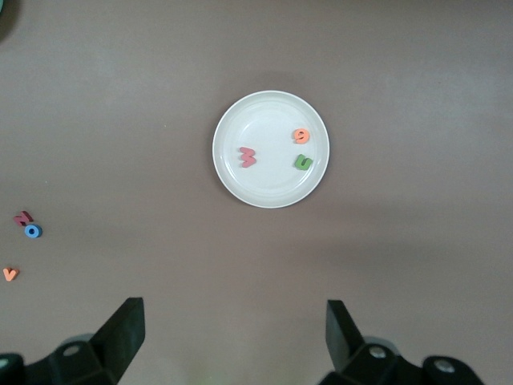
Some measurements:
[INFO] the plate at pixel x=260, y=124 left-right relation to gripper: right
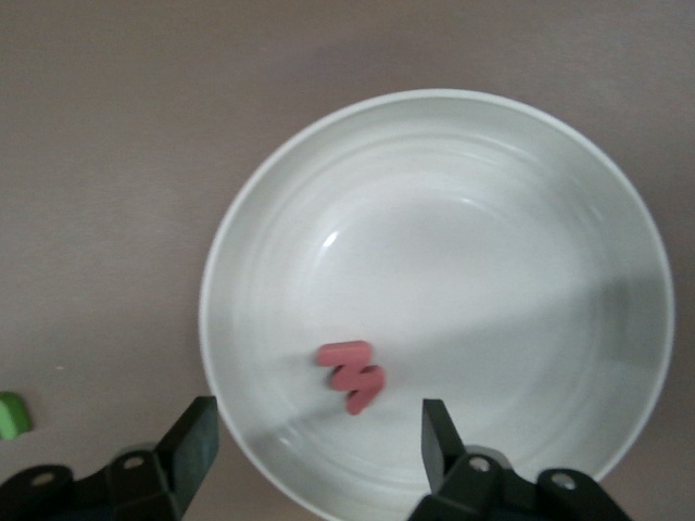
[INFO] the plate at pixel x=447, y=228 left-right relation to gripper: right
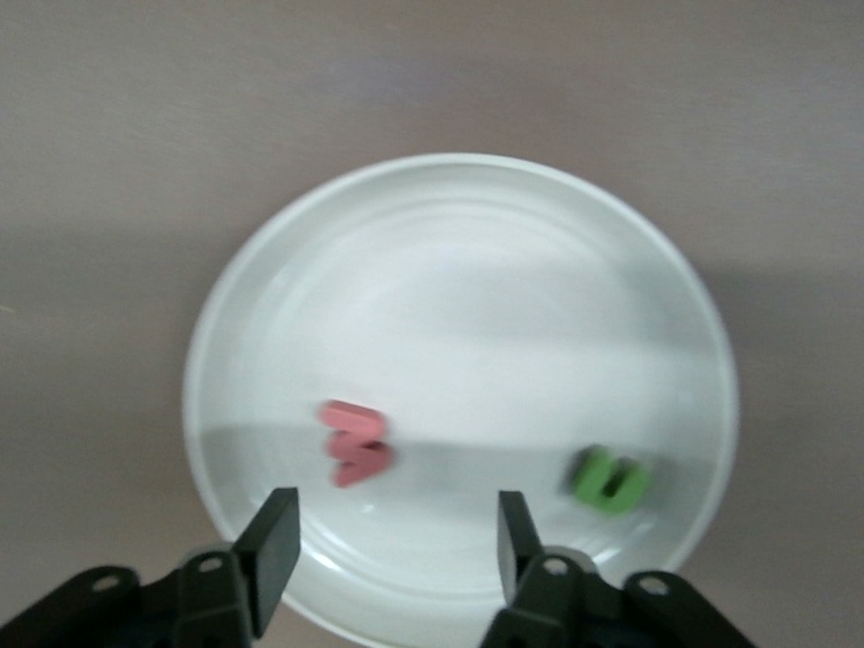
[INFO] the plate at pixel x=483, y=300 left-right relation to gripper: right
